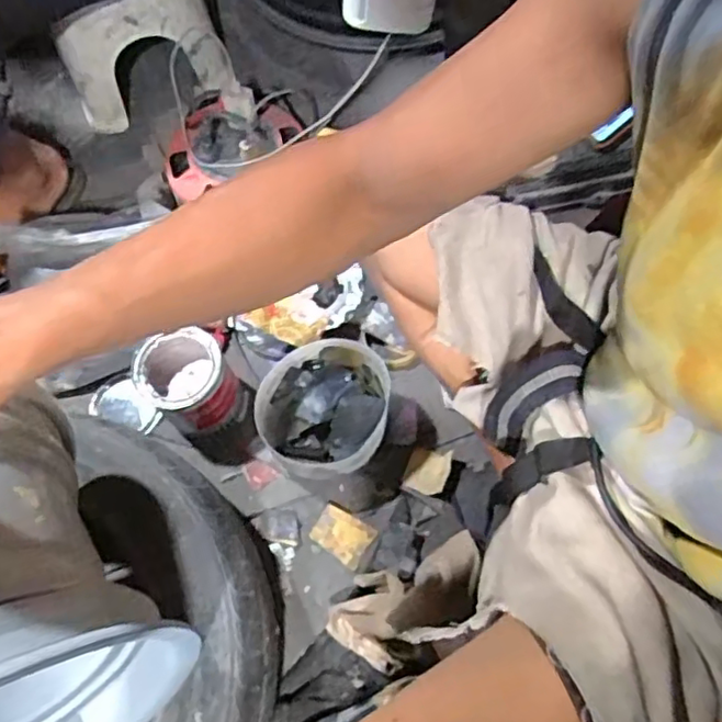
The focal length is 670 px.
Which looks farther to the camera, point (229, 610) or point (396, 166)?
point (229, 610)

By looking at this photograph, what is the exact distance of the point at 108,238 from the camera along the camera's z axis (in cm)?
79.5

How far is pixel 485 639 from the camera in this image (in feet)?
1.40

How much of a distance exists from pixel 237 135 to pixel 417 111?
0.65 meters

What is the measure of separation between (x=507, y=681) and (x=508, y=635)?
66 mm

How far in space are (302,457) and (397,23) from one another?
50.0cm

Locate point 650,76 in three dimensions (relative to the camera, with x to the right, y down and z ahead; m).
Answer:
(0.119, -0.117, 0.274)

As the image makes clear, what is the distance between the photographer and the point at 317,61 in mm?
1084

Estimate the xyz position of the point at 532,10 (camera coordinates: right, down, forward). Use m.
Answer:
(0.078, -0.159, 0.303)

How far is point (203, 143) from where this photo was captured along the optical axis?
3.007ft

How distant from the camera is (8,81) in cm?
107.1

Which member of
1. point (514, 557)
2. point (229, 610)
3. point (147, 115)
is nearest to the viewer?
point (514, 557)

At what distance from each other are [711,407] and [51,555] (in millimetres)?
419

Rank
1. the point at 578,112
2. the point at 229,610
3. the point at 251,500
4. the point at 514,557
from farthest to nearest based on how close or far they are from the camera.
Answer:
1. the point at 251,500
2. the point at 229,610
3. the point at 514,557
4. the point at 578,112

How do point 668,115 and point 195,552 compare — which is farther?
point 195,552

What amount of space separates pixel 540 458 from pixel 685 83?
11.42 inches

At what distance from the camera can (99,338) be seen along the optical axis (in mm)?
369

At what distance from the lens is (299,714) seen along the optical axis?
73.2 centimetres

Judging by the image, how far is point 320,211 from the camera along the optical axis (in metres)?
0.39

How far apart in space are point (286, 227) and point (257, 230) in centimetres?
1.7

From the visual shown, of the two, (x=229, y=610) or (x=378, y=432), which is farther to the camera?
(x=378, y=432)

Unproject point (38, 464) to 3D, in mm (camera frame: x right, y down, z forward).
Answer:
(-257, 83, 532)

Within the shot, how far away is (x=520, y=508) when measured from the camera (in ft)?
1.75
